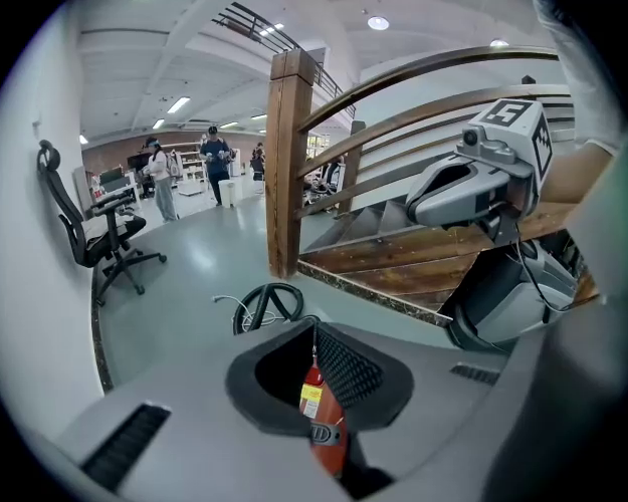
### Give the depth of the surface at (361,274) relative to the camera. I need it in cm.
90.1

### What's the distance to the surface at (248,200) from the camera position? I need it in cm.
265.4

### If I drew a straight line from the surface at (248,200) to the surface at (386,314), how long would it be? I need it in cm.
281.3

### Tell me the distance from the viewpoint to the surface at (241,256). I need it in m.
1.210

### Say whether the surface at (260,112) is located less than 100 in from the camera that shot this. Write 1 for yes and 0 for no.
0

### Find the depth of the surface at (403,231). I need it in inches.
26.6

